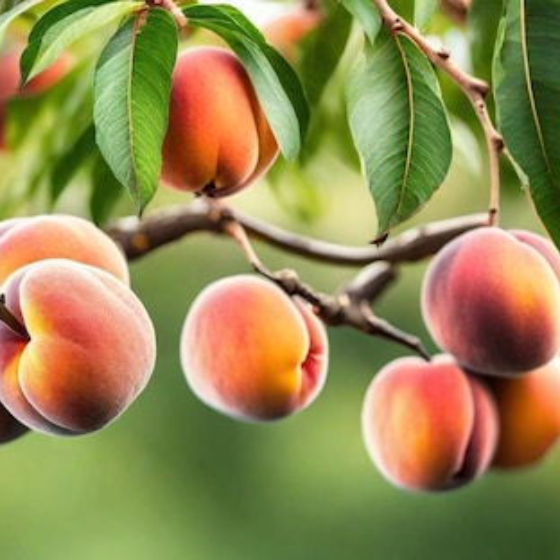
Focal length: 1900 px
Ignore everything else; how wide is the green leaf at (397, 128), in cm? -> About 4.1 cm.
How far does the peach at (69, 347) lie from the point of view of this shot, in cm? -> About 78.0 cm.
